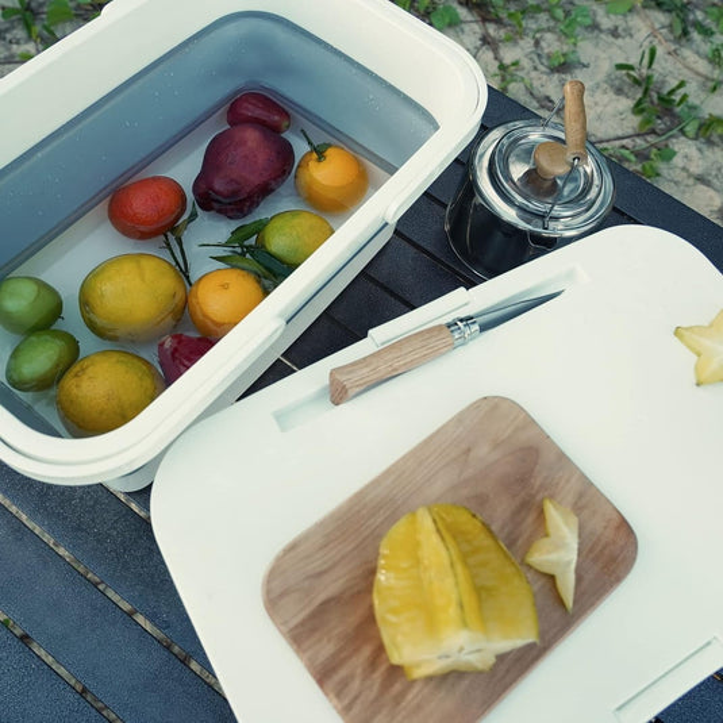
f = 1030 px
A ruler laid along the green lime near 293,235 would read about seven centimetres.
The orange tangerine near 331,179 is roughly seven centimetres across.
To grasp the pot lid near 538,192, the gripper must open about twelve centimetres.
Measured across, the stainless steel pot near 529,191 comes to fifteen centimetres.
